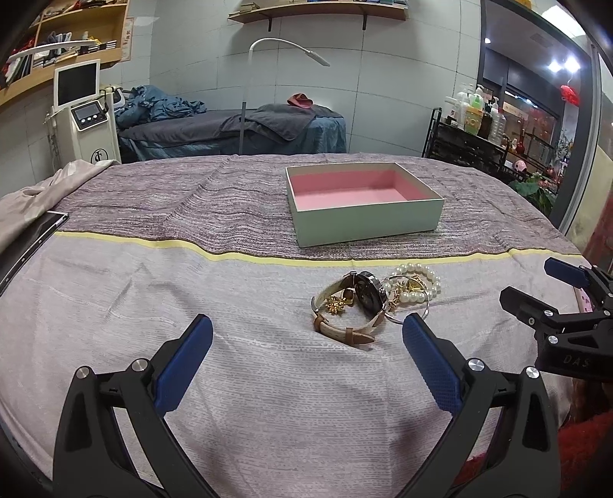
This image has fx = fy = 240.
How far does the camera sit from pixel (217, 56)? (in millimeters) A rough figure will do. Write numbers in words.
one thousand three hundred sixty-two millimetres
Which is further off, pixel (348, 175) or pixel (206, 113)?
pixel (206, 113)
From where this photo was taken, how far away is pixel (467, 318)? (in millimeters) A rough figure will do. Write numbers in words.
one hundred seventy-six millimetres
